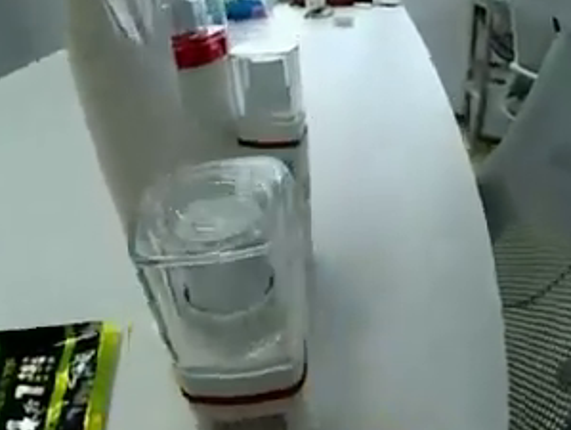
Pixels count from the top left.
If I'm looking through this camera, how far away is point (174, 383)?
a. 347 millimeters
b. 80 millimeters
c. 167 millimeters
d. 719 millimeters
c.

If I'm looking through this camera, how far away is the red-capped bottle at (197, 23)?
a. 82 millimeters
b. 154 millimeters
b.

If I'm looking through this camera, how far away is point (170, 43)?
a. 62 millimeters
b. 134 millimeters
b.

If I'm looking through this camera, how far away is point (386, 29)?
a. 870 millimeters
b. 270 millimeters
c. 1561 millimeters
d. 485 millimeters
a.

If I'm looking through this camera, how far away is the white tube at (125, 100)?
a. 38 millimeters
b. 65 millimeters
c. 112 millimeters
c.

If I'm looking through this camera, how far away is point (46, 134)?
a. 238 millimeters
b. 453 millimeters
b.

